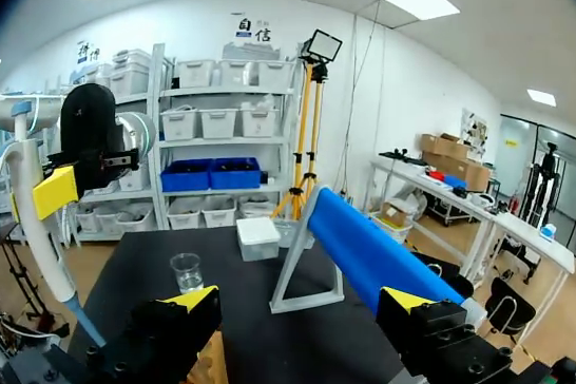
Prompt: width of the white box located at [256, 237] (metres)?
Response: 0.111 metres

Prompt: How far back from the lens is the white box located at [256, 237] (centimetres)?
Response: 58.0 centimetres

